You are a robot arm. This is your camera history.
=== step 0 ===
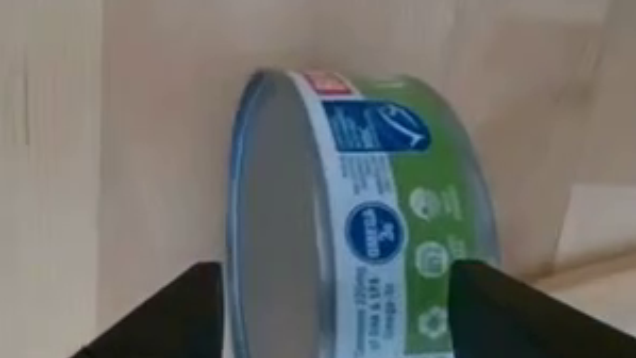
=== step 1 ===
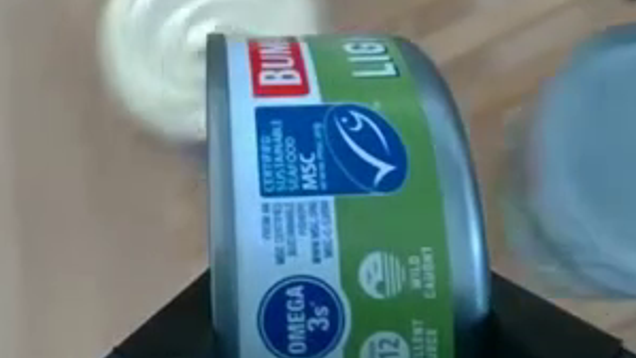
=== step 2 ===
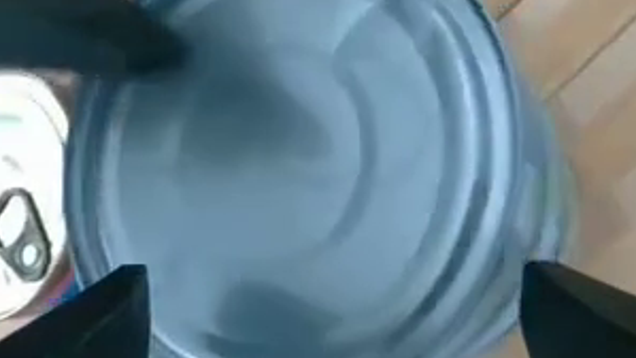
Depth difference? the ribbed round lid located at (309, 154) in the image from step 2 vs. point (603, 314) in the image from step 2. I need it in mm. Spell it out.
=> Thirty millimetres
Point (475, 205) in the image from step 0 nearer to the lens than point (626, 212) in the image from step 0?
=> Yes
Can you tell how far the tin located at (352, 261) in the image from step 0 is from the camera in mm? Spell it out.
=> One hundred eleven millimetres
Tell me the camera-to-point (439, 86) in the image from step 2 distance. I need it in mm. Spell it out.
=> One hundred twelve millimetres
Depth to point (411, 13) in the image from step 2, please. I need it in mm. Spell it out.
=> One hundred fourteen millimetres
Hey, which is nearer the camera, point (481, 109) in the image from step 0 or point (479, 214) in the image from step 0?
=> Point (479, 214) in the image from step 0
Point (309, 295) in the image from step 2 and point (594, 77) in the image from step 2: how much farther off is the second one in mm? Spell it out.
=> Seventy-five millimetres
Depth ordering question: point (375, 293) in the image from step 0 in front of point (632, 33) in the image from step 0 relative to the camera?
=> Yes
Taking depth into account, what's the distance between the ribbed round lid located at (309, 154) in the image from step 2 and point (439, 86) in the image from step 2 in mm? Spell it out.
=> Twenty-four millimetres
